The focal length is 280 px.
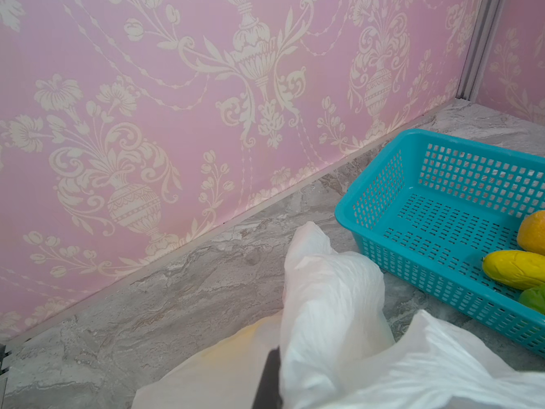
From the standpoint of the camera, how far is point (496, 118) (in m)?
0.67

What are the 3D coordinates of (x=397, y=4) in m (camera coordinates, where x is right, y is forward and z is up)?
(0.258, 0.553, 0.383)

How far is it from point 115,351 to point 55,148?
0.988 ft

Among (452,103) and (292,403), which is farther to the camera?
(452,103)

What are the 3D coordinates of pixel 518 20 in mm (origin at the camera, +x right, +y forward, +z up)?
(589, 630, 412)

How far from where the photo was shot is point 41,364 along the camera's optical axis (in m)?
0.46

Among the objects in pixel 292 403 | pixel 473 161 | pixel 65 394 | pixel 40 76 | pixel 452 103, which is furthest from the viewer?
pixel 452 103

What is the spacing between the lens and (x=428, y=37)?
2.095 ft

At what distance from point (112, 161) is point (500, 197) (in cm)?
65.7

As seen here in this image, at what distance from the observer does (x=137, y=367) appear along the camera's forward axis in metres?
0.42

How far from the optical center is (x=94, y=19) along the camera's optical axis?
1.175 feet

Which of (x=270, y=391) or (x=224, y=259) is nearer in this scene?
(x=270, y=391)

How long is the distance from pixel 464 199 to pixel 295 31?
0.42 metres

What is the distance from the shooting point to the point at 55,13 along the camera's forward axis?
0.34 metres

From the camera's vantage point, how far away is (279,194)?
0.63 meters

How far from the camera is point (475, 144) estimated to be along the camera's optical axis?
463mm

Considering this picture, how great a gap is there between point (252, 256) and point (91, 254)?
291 millimetres

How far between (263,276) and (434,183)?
14.85 inches

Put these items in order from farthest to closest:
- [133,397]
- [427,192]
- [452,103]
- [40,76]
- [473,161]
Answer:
[452,103], [427,192], [473,161], [133,397], [40,76]

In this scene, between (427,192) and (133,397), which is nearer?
(133,397)

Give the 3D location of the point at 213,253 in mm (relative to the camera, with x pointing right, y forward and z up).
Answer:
(-114, 548, -90)

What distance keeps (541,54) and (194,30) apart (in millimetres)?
782

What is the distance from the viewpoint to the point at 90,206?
0.47 m
